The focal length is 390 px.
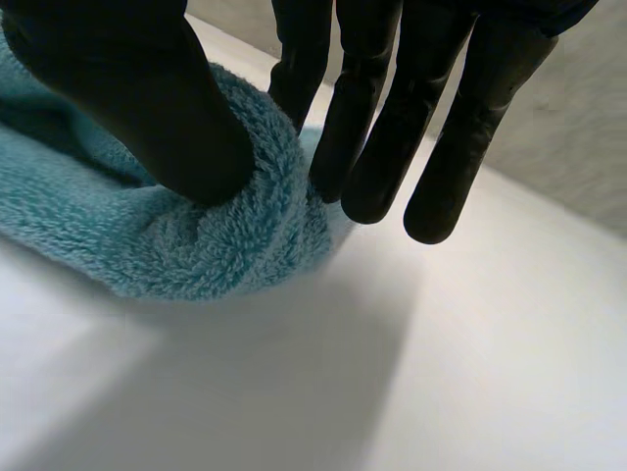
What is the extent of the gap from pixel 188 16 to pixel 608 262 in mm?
739

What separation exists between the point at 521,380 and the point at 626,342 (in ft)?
0.45

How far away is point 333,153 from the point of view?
0.14m

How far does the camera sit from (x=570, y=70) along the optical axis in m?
0.52

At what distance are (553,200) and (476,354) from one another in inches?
19.82

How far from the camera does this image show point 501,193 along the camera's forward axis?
514 mm

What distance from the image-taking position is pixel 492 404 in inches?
6.26

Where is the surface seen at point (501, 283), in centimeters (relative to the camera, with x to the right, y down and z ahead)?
(12.6, 3.3, 25.3)

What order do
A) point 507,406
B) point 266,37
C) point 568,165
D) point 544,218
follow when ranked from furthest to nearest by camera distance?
point 266,37 > point 568,165 > point 544,218 > point 507,406

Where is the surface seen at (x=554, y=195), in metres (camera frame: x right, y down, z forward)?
(0.370, -0.055, 0.578)

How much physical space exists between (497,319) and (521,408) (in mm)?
58

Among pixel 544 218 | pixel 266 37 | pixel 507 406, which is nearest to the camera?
pixel 507 406

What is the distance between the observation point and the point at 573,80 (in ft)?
1.71

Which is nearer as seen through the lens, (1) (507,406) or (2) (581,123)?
(1) (507,406)

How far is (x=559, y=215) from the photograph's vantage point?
51.6 cm

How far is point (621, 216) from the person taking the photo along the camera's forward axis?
553mm

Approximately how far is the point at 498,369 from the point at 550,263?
188 mm

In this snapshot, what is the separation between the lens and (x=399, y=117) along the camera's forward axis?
125 millimetres

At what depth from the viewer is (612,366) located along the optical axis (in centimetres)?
22.4

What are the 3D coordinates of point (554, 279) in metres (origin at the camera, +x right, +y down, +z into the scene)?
(0.189, 0.036, 0.296)

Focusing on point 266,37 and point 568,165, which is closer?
point 568,165

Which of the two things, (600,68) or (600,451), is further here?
(600,68)

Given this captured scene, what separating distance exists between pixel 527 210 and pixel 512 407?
37.8cm
